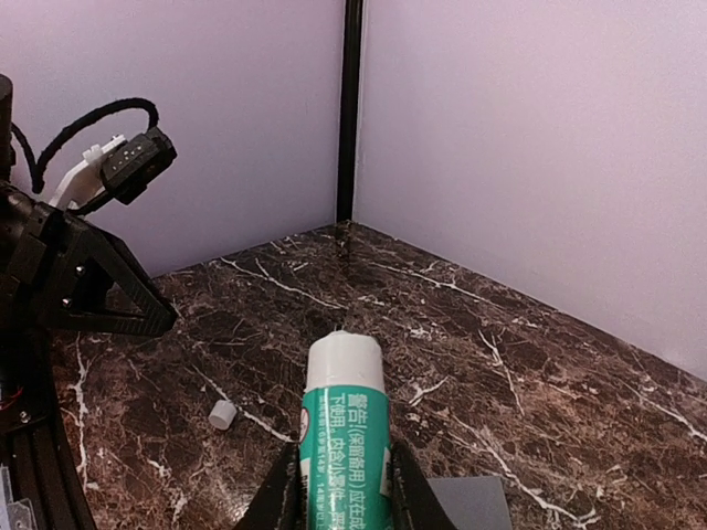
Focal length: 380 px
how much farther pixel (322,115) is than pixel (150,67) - 305 millimeters.
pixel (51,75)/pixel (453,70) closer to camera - Pixel (51,75).
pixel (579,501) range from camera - 270 millimeters.
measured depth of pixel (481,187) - 682 millimeters.
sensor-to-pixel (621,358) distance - 463 millimeters.
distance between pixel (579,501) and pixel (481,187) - 562 millimeters.
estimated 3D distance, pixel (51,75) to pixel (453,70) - 709 millimeters.
